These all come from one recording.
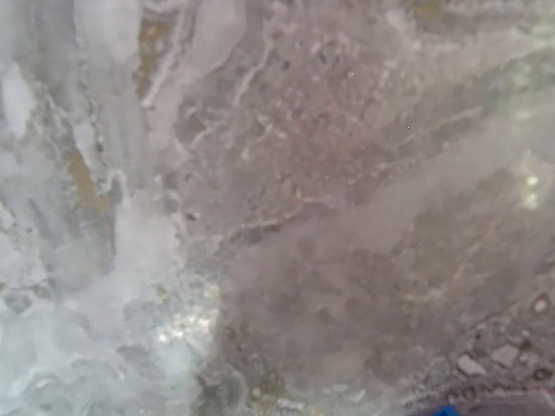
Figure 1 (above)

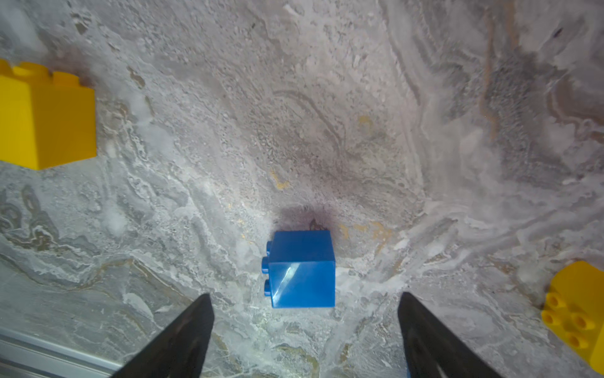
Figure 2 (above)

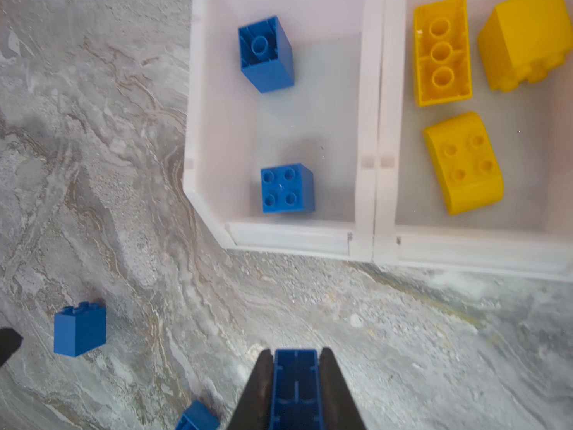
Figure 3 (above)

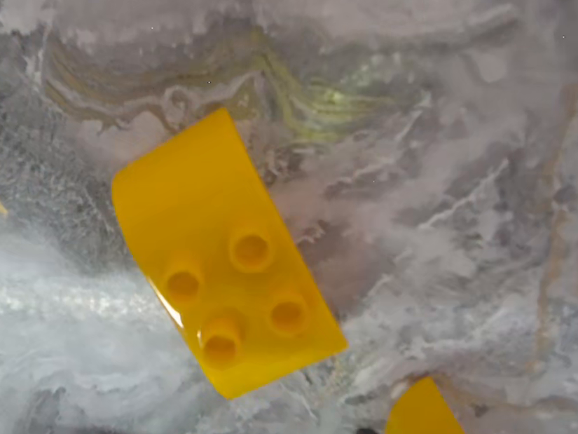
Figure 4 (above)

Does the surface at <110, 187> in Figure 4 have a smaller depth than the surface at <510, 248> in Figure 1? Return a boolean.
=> False
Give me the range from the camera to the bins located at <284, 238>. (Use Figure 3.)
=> 0.190 meters
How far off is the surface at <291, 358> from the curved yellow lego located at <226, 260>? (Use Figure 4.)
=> 0.027 meters
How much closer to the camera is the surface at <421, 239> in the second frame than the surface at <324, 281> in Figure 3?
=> 0.071 meters
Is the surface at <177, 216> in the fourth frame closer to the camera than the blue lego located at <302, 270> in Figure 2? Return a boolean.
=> True
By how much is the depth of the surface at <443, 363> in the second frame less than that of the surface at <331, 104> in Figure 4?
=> 0.050 meters
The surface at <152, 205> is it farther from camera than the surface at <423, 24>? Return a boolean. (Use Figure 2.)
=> True
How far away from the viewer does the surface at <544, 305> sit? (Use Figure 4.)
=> 0.139 meters
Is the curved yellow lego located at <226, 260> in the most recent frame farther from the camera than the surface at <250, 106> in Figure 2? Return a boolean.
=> False
